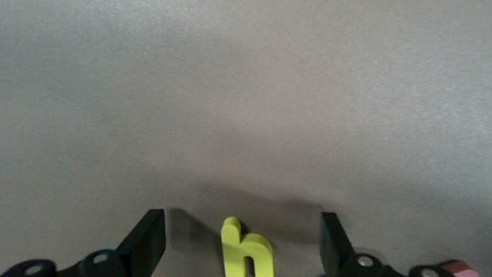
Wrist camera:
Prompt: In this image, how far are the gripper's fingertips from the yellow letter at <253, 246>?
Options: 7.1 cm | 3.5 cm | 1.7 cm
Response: 1.7 cm

